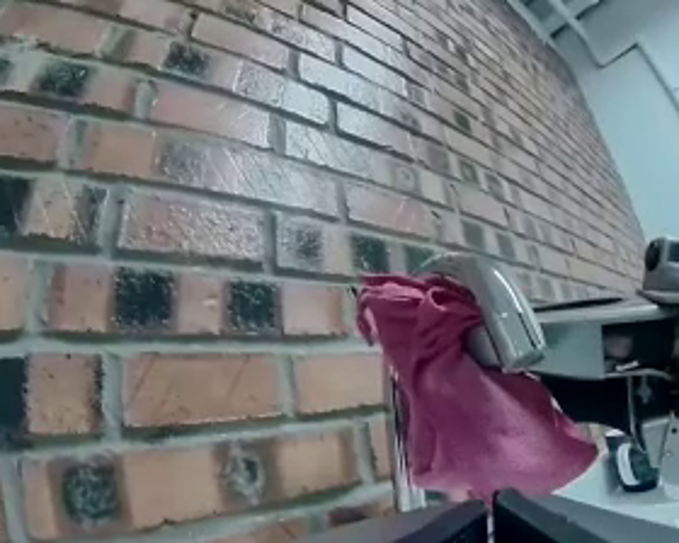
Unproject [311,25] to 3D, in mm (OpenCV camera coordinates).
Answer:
(-57, -333, 483)

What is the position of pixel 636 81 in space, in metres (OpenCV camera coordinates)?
(1.241, -0.944, 1.214)

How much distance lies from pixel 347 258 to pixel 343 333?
0.076m

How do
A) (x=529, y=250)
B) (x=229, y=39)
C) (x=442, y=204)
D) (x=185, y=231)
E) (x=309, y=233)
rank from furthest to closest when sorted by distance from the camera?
(x=529, y=250), (x=442, y=204), (x=229, y=39), (x=309, y=233), (x=185, y=231)

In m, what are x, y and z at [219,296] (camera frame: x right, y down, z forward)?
(-0.092, 0.018, 0.294)

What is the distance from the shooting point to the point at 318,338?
0.318m

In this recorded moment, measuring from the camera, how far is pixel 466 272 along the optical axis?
0.553 ft

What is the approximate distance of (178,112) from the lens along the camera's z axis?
33.6cm

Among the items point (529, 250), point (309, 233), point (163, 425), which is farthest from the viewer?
point (529, 250)

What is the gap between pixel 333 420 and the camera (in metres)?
0.293

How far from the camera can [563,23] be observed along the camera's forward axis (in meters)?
1.546

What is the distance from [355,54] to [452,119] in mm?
191

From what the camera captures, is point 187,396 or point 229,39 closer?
point 187,396

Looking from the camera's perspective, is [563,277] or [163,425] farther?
[563,277]

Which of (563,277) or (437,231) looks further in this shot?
(563,277)

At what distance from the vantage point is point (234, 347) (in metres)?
0.283

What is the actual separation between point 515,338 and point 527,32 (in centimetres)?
160.9

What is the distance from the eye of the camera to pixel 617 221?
3.156ft

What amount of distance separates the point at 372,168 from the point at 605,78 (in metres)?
1.704

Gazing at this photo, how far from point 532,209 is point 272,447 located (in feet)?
1.974

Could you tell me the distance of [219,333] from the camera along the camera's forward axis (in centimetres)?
28.2

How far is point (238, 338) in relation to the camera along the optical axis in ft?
0.943

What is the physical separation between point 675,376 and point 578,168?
101.7cm
